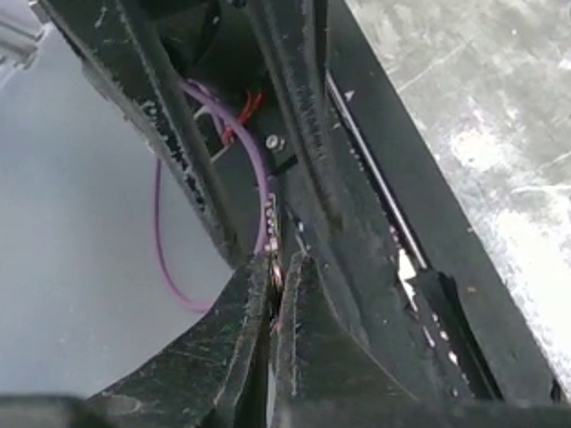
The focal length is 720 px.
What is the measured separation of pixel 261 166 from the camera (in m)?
0.515

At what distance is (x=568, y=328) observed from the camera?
360mm

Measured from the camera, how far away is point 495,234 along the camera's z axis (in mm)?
397

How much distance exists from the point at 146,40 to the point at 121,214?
481mm

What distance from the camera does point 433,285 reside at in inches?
16.38

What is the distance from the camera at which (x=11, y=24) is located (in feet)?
2.552

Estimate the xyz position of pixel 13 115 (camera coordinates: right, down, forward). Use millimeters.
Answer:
(-296, -108, 786)

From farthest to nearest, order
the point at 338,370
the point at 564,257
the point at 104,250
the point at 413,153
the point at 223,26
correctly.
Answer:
the point at 104,250, the point at 223,26, the point at 413,153, the point at 564,257, the point at 338,370

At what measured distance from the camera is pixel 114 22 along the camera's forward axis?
0.145 metres

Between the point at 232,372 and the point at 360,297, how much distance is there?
0.361m

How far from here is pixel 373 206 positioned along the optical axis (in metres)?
0.456

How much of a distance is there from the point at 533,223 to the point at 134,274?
328 mm

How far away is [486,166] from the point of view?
411 millimetres

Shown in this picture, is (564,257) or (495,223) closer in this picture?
(564,257)

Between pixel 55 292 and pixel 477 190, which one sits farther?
pixel 55 292

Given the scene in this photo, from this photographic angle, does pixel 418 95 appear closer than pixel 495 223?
No

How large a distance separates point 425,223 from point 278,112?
0.148m

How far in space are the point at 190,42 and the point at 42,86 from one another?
13.74 inches

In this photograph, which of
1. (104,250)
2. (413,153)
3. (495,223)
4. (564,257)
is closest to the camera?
(564,257)

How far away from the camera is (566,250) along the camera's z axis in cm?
36.9

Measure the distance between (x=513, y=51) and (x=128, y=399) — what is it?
388 mm

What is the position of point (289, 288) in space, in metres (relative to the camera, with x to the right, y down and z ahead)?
(0.001, 0.013, 0.124)

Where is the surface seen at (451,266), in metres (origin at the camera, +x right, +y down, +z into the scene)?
(0.096, 0.030, 0.413)
